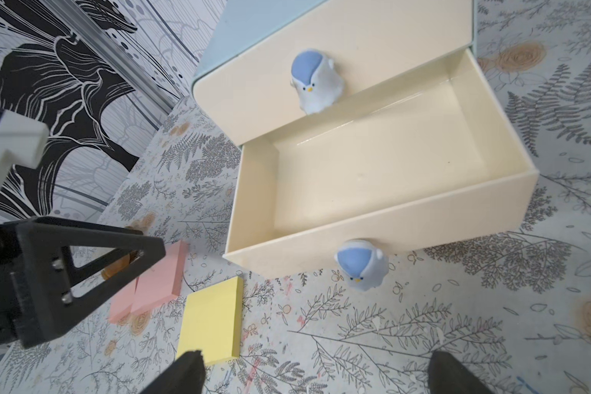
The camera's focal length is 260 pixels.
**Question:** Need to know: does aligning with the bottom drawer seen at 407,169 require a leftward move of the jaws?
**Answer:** Nope.

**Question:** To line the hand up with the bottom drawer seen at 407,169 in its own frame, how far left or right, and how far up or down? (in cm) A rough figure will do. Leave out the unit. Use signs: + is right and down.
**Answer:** 7, -3

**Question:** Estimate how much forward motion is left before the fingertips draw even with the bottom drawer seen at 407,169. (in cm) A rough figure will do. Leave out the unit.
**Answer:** 12

